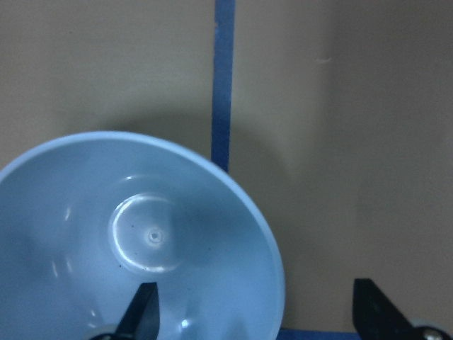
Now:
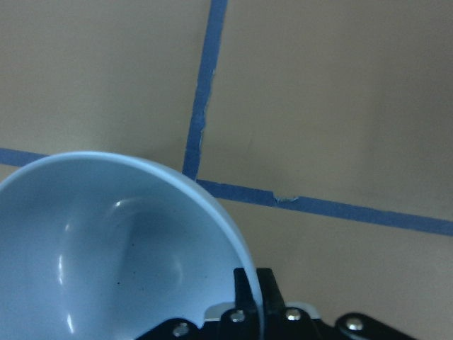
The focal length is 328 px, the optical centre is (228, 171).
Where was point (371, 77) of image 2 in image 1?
out of view
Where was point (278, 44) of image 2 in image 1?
out of view
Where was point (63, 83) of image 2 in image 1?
out of view
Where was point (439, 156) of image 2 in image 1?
out of view
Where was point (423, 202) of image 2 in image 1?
out of view
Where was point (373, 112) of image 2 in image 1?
out of view
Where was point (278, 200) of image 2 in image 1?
out of view
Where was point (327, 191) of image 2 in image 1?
out of view
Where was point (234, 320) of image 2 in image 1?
on the gripper
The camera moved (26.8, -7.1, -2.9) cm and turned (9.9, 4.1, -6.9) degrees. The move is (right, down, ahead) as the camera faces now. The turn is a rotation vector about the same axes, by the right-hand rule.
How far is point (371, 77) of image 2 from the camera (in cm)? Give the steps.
Match in image 1: out of view, so can't triangulate
Estimated depth ≈ 20.5 cm
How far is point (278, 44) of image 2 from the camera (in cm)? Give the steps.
Match in image 1: out of view, so can't triangulate
Estimated depth ≈ 20.3 cm
